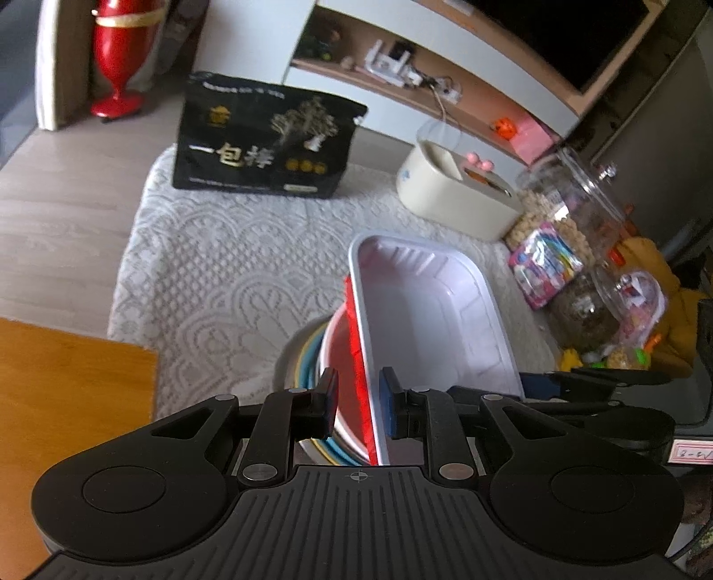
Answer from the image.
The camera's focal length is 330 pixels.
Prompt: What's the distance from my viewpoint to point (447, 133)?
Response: 170.8 cm

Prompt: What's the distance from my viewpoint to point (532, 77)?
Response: 141.4 cm

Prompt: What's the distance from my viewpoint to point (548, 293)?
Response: 57.4 cm

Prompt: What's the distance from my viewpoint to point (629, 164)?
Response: 212.3 cm

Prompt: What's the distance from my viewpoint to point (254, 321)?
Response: 33.8 cm

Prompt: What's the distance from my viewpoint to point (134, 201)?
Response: 80.2 cm

